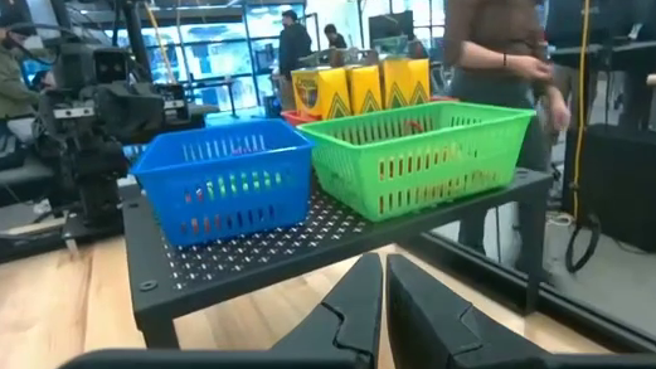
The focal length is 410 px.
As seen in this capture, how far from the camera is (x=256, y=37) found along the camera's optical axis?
13.501 ft

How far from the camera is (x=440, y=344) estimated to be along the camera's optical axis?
0.060 meters

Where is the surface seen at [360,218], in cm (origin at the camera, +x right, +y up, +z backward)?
(2.3, -2.4, -28.5)

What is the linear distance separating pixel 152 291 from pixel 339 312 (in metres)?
0.182

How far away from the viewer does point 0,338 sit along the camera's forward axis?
17.24 inches

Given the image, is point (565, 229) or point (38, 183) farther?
point (565, 229)

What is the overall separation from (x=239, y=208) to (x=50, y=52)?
47.2cm

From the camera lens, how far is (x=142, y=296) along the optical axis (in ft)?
0.709

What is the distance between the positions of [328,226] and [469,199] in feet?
0.343

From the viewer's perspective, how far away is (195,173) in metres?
0.243

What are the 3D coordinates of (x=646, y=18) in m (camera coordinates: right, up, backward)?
(1.804, 0.941, -2.228)

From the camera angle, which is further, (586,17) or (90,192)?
(586,17)

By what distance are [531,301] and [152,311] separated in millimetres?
328

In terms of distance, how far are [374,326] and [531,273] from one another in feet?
1.156

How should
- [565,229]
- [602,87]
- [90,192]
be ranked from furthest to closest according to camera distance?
[602,87]
[565,229]
[90,192]

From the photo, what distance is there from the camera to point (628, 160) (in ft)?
6.374

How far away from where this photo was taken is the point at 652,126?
2311 mm

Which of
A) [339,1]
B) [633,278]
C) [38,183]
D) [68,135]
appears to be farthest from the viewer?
[339,1]

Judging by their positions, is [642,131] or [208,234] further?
[642,131]

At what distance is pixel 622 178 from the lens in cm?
198.7

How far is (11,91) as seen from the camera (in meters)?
3.246

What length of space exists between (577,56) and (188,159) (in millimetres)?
2874

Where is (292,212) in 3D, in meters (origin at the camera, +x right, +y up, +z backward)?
(-0.024, -0.019, -0.282)
